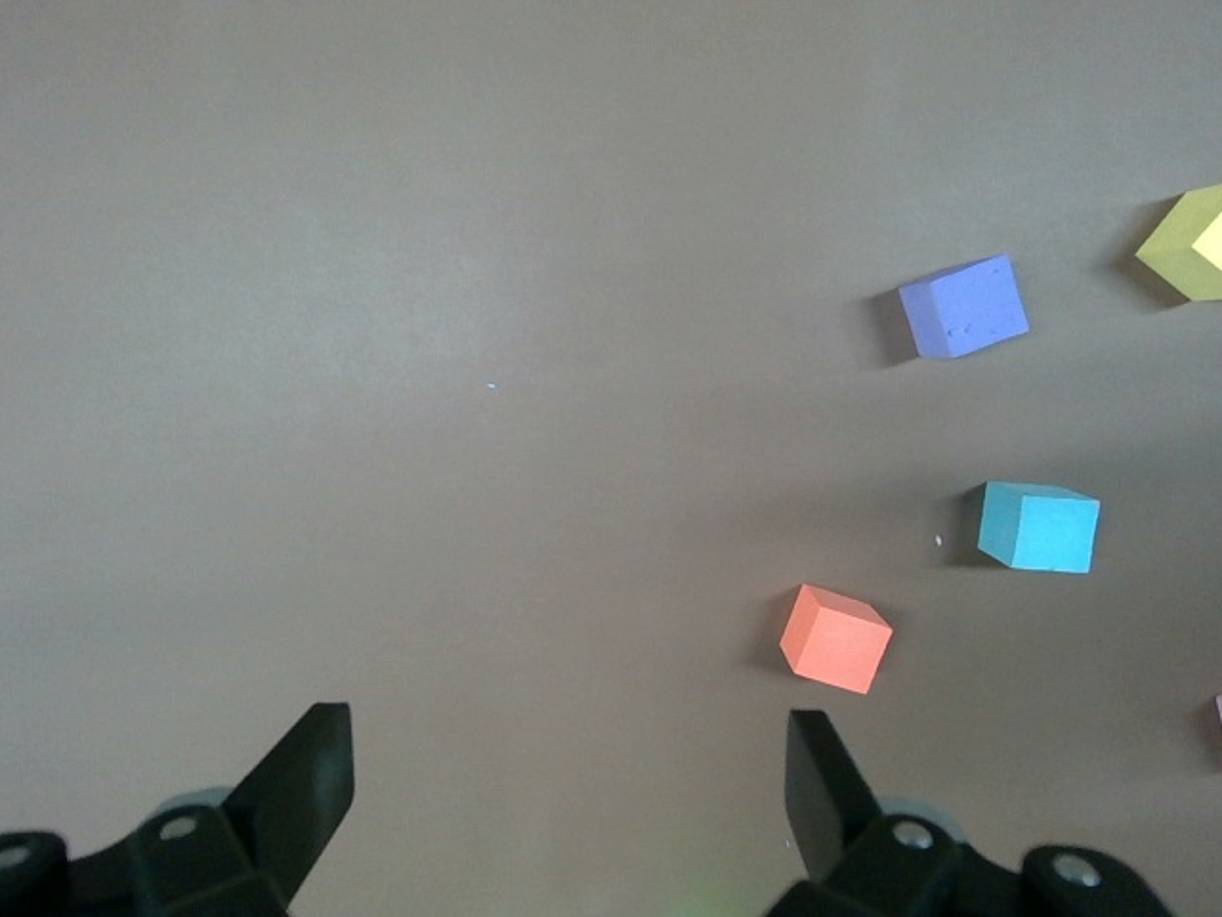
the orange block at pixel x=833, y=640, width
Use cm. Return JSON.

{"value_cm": 7.9}

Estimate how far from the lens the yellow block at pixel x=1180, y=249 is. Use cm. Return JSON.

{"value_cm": 55.2}

